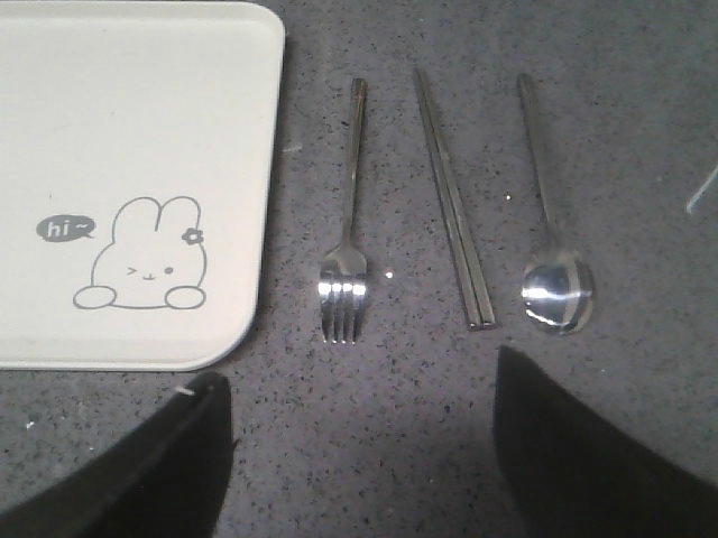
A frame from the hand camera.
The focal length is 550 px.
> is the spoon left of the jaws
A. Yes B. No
B.
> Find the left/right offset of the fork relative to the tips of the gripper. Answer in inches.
0.3 in left
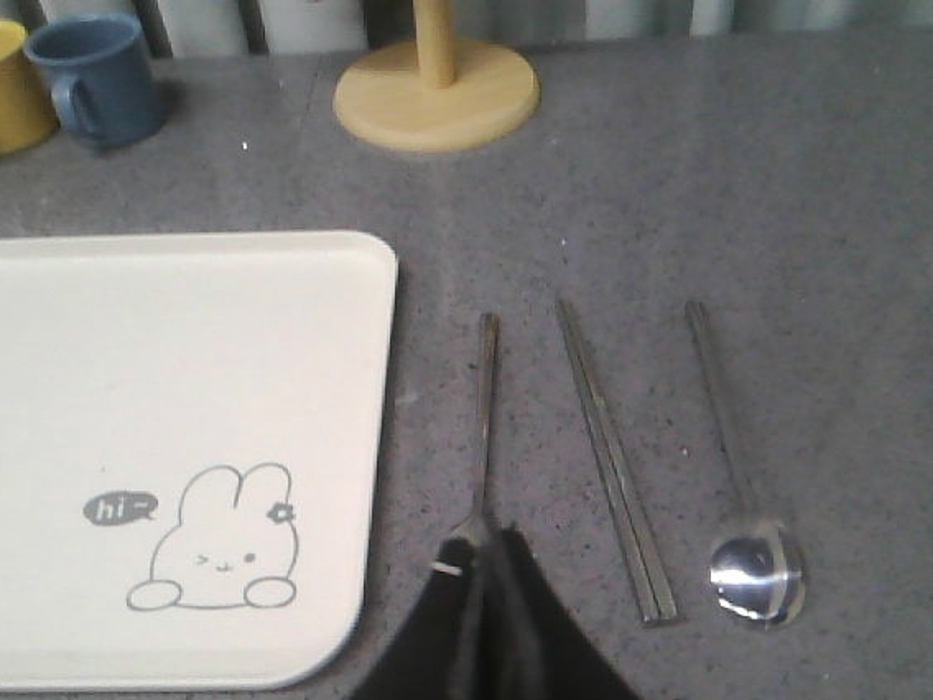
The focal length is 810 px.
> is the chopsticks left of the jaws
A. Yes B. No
B.
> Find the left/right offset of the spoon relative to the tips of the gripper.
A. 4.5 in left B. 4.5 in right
B.
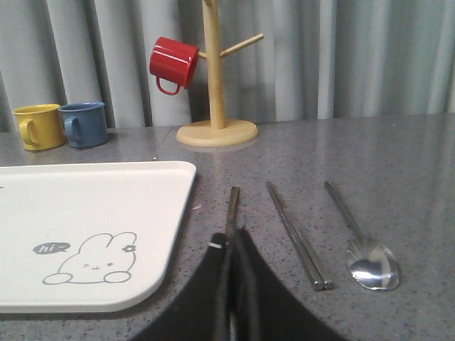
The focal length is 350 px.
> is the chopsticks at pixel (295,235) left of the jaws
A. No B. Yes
A.
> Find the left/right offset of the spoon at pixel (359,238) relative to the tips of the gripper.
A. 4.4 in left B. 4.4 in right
B.
